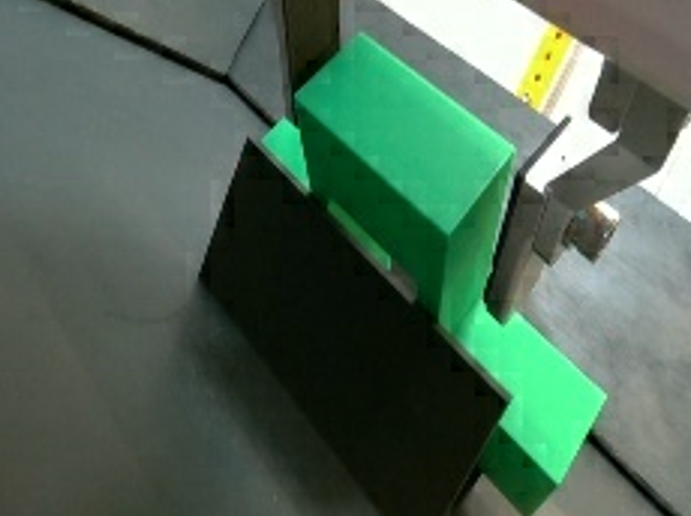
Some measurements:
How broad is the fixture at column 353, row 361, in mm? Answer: 49
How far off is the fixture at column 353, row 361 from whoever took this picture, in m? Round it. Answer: 0.16
